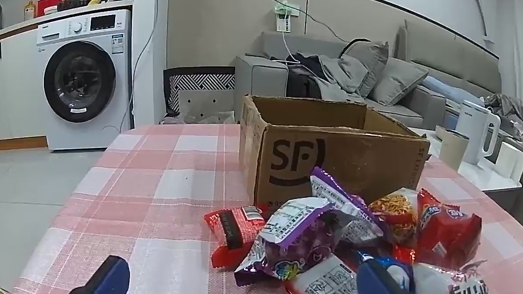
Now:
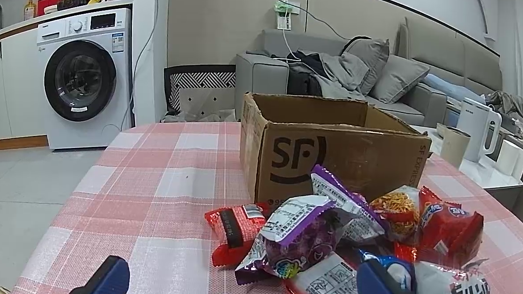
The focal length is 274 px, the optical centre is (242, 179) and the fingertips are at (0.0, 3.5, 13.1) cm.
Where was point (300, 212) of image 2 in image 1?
[300, 214]
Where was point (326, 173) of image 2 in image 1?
[325, 175]
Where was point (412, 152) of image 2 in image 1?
[411, 154]
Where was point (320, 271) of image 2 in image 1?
[319, 273]
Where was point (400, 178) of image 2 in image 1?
[399, 180]
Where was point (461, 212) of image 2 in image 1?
[459, 214]
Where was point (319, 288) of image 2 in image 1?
[318, 289]
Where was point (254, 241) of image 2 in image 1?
[253, 243]
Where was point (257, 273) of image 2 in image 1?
[257, 275]
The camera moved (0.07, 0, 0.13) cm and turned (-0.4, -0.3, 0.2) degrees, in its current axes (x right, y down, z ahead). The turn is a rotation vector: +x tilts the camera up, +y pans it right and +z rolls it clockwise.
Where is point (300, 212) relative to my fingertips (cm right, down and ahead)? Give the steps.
Match in image 1: (300, 214)
Lens distortion: small
Corrected for the turn = (300, 214) rotated by (0.4, 0.3, -0.2) degrees = (302, 212)
Parallax in x = 302 - 300 = 2 px, too small to triangulate
Depth by eye: about 17.8 cm
Right of the camera = (x - centre x) * depth / focal length = (300 - 242) * 17.8 / 274 = 3.8 cm
Down from the camera = (y - centre y) * depth / focal length = (212 - 179) * 17.8 / 274 = 2.1 cm
Offset = (right, down, depth) - fingertips = (3.8, 2.1, 17.8) - (0.0, 3.5, 13.1) = (3.8, -1.4, 4.7) cm
Between the fingers? no
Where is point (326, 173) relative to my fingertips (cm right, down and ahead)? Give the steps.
Match in image 1: (325, 175)
Lens distortion: small
Corrected for the turn = (325, 175) rotated by (0.4, 0.3, -0.2) degrees = (327, 173)
Parallax in x = 327 - 326 = 1 px, too small to triangulate
Depth by eye: about 23.5 cm
Right of the camera: about 7.5 cm
Down from the camera: about -0.6 cm
Offset = (right, down, depth) - fingertips = (7.5, -0.6, 23.5) - (0.0, 3.5, 13.1) = (7.5, -4.1, 10.4) cm
Between the fingers? no
